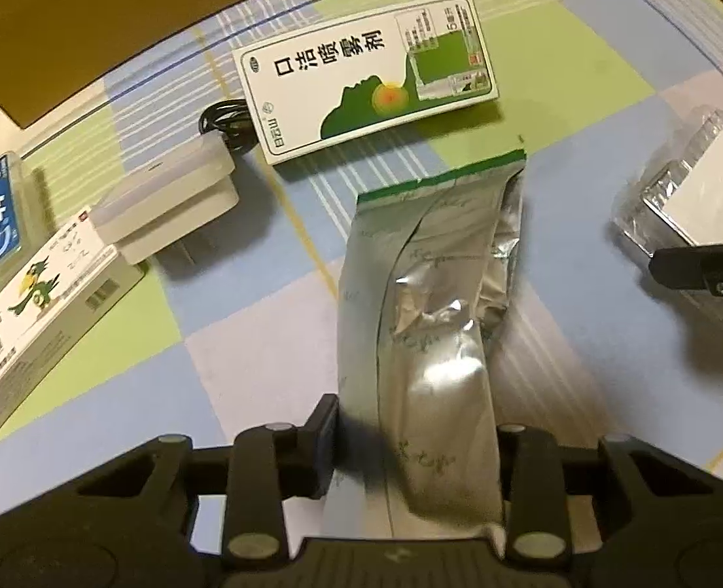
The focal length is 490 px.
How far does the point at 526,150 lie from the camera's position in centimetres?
21.6

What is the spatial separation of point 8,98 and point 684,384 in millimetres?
389

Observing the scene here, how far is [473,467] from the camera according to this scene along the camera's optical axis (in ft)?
0.327

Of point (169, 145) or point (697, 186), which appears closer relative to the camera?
point (697, 186)

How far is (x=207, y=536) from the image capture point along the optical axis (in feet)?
0.555

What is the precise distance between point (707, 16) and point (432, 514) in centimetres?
38.2

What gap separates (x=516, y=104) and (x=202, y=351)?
190 millimetres

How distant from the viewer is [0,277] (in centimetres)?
18.9

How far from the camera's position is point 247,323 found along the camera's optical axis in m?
0.197

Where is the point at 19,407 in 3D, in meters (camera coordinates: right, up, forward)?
(-0.168, -0.055, 0.190)

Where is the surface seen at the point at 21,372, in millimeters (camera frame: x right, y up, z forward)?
(-153, -35, 177)

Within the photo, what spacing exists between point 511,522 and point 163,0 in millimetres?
299

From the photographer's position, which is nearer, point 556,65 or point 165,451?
point 165,451

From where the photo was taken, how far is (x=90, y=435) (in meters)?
0.185

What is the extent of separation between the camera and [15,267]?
0.627ft

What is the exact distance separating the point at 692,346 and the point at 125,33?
0.346m

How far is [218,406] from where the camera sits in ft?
0.614

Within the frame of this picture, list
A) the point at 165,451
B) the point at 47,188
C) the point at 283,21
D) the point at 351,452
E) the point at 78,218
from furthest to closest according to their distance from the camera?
1. the point at 283,21
2. the point at 47,188
3. the point at 78,218
4. the point at 351,452
5. the point at 165,451

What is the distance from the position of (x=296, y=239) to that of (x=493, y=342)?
0.093 m

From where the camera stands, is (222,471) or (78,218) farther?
(78,218)

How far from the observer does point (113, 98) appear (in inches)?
9.65

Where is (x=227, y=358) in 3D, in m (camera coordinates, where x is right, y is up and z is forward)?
(-0.055, -0.026, 0.193)

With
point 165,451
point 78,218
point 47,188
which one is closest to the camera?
point 165,451
